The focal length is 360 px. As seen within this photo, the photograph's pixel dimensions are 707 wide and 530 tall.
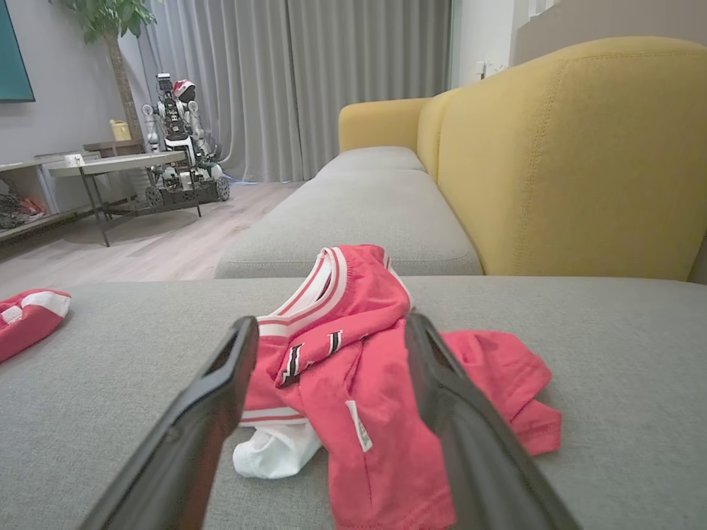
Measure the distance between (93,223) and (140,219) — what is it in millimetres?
382

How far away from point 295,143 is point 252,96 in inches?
24.19

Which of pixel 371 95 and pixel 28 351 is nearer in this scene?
pixel 28 351

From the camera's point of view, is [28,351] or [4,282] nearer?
[28,351]

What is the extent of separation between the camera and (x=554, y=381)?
11.70 inches

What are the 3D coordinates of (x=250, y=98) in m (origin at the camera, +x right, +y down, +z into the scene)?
(-1.041, -1.679, 3.725)

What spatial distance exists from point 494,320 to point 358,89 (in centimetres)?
366.5

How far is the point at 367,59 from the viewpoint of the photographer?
3522 millimetres

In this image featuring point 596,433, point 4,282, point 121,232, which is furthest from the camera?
point 121,232

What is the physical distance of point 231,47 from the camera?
3576 mm

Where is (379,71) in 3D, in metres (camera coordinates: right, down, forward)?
(0.235, -1.794, 3.548)

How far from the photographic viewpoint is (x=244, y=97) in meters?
3.725

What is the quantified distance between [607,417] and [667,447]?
0.037 m

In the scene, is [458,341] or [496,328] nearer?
[458,341]

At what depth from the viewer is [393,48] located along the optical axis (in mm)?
3473

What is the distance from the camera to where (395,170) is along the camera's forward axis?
159.1 centimetres

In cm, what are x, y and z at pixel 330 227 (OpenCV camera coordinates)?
(-5.3, -8.2, 81.9)

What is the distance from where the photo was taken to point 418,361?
91mm

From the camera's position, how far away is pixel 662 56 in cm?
53.2

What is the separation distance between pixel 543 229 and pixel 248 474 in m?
0.576

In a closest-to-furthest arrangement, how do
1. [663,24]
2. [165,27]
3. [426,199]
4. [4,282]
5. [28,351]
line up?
[28,351]
[663,24]
[426,199]
[4,282]
[165,27]

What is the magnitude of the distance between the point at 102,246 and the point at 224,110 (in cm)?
228.5

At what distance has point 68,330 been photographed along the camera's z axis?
0.407 meters
